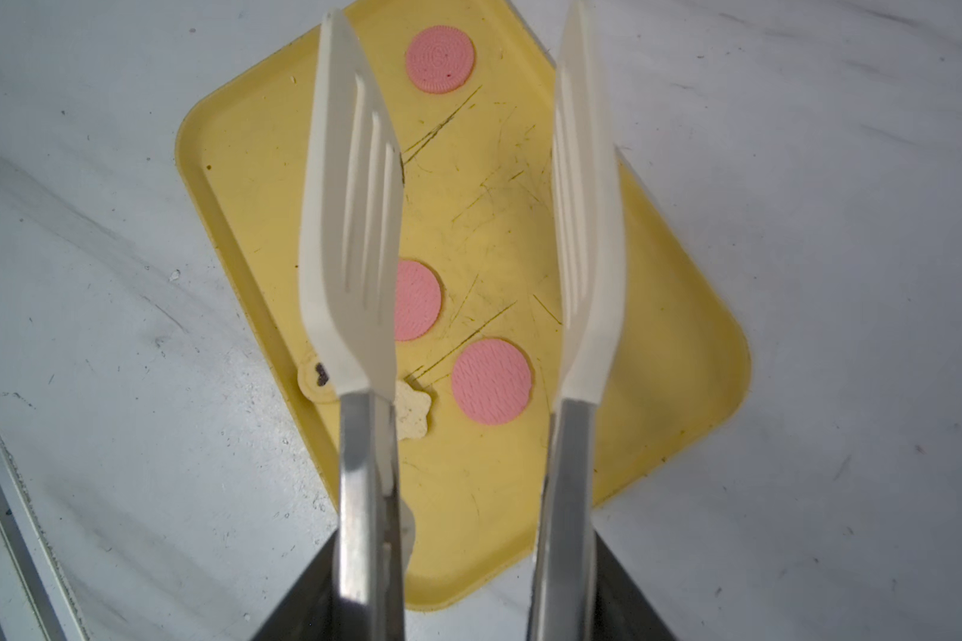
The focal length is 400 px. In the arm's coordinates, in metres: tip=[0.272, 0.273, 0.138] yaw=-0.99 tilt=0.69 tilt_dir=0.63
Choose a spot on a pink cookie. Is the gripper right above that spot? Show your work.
Pink cookie: pixel (493, 372)
Spot straight below the gripper: (474, 472)
Gap right in the picture ≈ 0.011 m
Gap up in the picture ≈ 0.049 m
Picture right, in the arm's axes = (cos(yaw), sin(yaw)) = (cos(-0.99), sin(-0.99)) = (0.549, -0.836)
Picture up, in the arm's axes = (-sin(yaw), cos(yaw)) = (0.836, 0.549)
Move = gap right · picture right + gap up · picture up = 0.011 · (0.549, -0.836) + 0.049 · (0.836, 0.549) = (0.047, 0.018) m
Target = tip + move = (0.272, 0.273) + (0.047, 0.018) = (0.319, 0.291) m
Distance to move = √(0.047² + 0.018²) = 0.050 m
Lined up (within 0.02 m)? 0.050 ≥ 0.02, so no
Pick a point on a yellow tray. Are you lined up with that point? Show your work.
Yellow tray: pixel (477, 133)
Spot straight below the gripper: (474, 472)
Gap right in the picture ≈ 0.002 m
Gap up in the picture ≈ 0.183 m
Picture right, in the arm's axes = (cos(yaw), sin(yaw)) = (cos(-0.99), sin(-0.99)) = (0.549, -0.836)
Picture up, in the arm's axes = (-sin(yaw), cos(yaw)) = (0.836, 0.549)
Move = gap right · picture right + gap up · picture up = 0.002 · (0.549, -0.836) + 0.183 · (0.836, 0.549) = (0.154, 0.099) m
Target = tip + move = (0.272, 0.273) + (0.154, 0.099) = (0.426, 0.372) m
Distance to move = √(0.154² + 0.099²) = 0.183 m
Lined up (within 0.02 m)? 0.183 ≥ 0.02, so no
